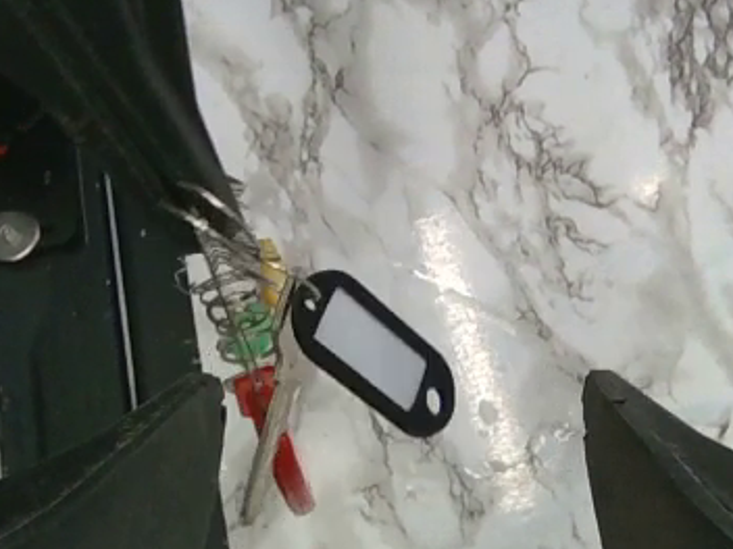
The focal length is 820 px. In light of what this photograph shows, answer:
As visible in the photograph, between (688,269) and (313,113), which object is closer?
(688,269)

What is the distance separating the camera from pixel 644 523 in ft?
0.341

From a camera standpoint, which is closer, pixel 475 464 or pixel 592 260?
pixel 475 464

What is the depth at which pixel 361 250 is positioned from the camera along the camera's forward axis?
0.436 metres

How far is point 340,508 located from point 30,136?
267 millimetres

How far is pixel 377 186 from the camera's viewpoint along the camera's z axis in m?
0.449

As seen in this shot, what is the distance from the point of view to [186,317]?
1.409 feet

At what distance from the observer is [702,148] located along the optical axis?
44.5cm

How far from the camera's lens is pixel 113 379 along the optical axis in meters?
0.416

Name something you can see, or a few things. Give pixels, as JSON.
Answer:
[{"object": "keyring", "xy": [369, 352]}, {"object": "keys", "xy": [267, 450]}]

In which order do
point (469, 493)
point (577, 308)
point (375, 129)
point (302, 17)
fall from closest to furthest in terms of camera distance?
point (469, 493)
point (577, 308)
point (375, 129)
point (302, 17)

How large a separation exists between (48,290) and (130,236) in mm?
50

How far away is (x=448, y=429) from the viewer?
39.4 cm

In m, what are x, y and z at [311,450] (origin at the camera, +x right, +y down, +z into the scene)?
(-0.026, 0.085, 0.396)

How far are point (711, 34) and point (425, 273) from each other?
0.232 m

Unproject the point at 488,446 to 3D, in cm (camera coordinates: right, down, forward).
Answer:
(5.9, 8.3, 39.0)

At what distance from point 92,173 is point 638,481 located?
1.344ft

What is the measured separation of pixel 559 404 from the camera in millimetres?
396
